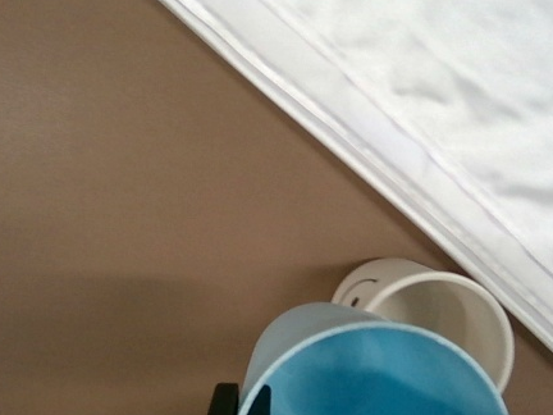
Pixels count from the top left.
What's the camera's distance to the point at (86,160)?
32.3 cm

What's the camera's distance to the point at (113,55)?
32.2 cm

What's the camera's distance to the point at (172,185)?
33.2 cm

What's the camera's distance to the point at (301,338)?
13.9 cm

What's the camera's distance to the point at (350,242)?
34.9 cm

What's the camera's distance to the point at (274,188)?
34.3 cm

